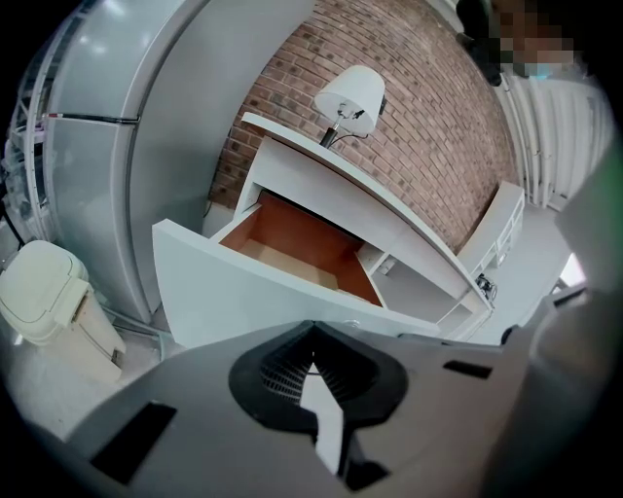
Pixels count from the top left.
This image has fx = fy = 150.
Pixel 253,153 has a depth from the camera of 646 mm.
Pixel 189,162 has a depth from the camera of 376 mm.
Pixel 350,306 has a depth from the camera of 113 mm.
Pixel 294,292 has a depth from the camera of 101 mm.
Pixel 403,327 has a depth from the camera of 128 mm.
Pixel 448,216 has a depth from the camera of 1015 mm.
